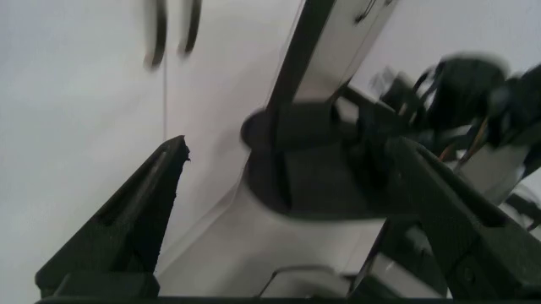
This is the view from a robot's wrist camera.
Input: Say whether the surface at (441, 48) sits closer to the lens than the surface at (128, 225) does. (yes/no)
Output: no
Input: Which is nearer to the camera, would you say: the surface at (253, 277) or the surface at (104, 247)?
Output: the surface at (104, 247)
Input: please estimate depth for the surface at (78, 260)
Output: 6.8 cm
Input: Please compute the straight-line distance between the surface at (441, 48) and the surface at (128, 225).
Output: 133.2 cm
